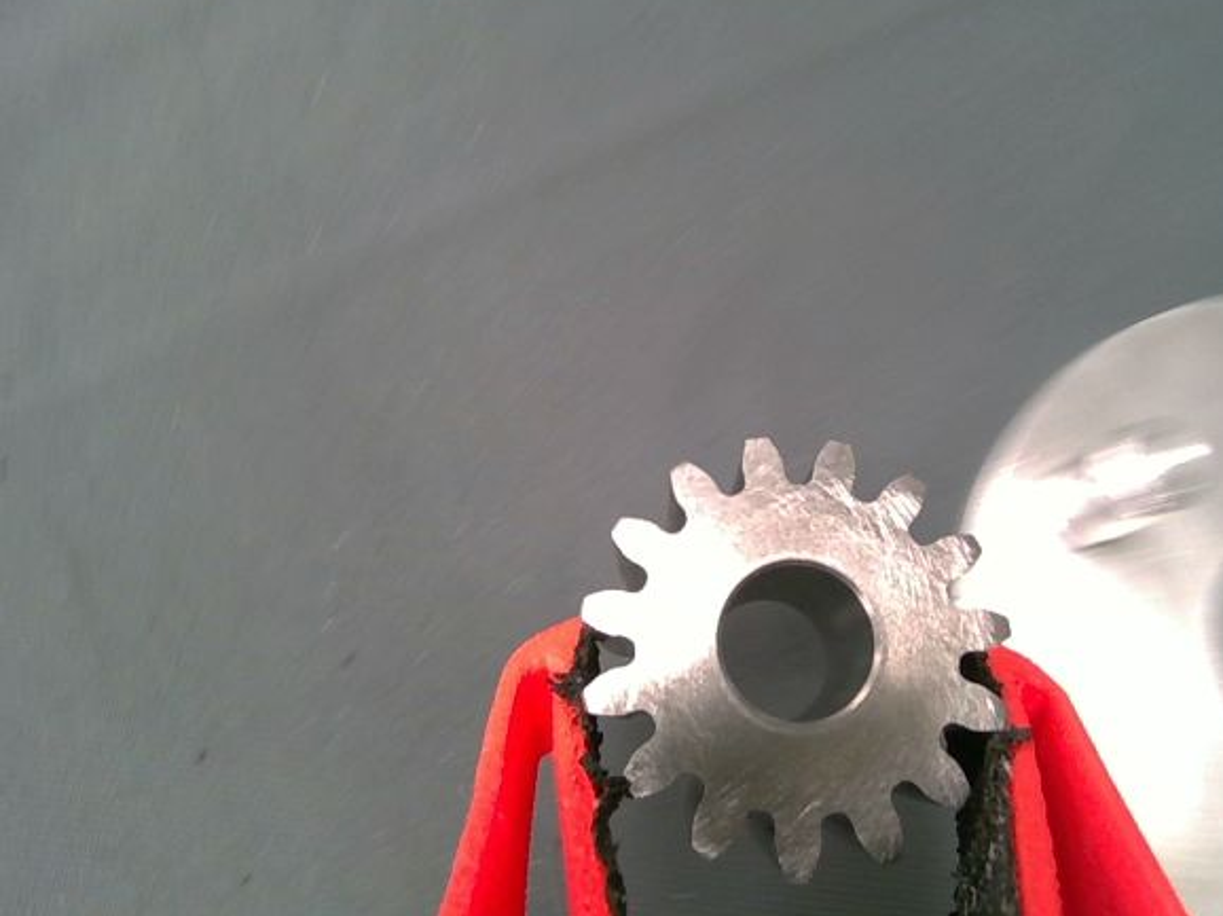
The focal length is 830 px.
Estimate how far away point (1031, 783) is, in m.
0.071
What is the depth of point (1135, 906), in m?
0.063
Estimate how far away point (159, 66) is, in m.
0.177
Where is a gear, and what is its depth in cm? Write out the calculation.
Position in the image: (800, 773)
Opposite edges: (647, 794), (917, 544)
Size in pixels = sqrt((917 - 647)^2 + (794 - 544)^2) = 368 px
Actual size ≈ 3.5 cm
Distance = focal length * actual size / size in pixels = 830 * 3.5 / 368 = 7.9 cm
